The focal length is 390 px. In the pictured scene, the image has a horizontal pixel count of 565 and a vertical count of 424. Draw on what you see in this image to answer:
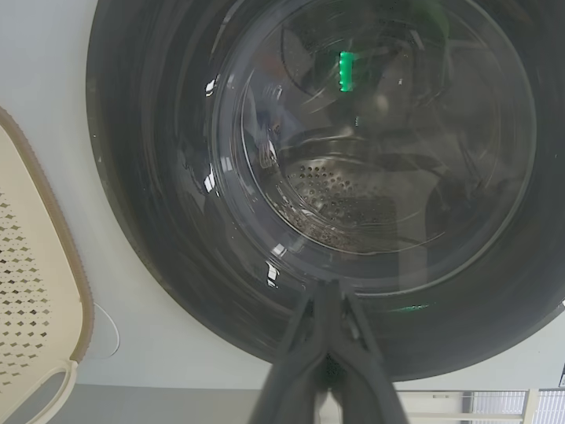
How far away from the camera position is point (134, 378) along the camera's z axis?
1.791ft

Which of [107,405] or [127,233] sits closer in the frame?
[127,233]

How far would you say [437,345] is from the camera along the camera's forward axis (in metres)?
0.379

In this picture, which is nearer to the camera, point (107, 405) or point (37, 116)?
point (37, 116)

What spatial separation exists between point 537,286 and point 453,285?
0.081 metres

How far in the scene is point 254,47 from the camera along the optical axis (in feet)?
1.168

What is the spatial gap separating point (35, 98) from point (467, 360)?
1.681 ft

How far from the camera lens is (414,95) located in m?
0.340

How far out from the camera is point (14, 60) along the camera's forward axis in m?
0.408

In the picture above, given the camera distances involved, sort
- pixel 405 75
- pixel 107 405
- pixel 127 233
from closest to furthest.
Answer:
pixel 405 75 → pixel 127 233 → pixel 107 405

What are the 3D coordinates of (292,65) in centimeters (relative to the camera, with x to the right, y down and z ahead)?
(1.1, -13.0, 35.6)

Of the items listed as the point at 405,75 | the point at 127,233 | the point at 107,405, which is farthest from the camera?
the point at 107,405

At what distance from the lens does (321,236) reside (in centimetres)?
40.5

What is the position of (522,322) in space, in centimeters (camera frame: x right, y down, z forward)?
(24.1, 11.1, 34.5)

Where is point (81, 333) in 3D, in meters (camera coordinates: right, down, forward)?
(-0.227, 0.140, 0.457)

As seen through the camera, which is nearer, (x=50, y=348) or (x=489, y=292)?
(x=489, y=292)

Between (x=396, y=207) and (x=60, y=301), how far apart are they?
391 mm

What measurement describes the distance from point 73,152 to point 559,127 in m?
0.464

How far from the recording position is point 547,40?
0.936ft

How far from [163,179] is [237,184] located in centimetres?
7.0

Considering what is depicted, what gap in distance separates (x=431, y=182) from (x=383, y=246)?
0.270ft

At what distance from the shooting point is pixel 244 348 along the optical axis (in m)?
0.430

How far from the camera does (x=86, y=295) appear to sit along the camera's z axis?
467 mm
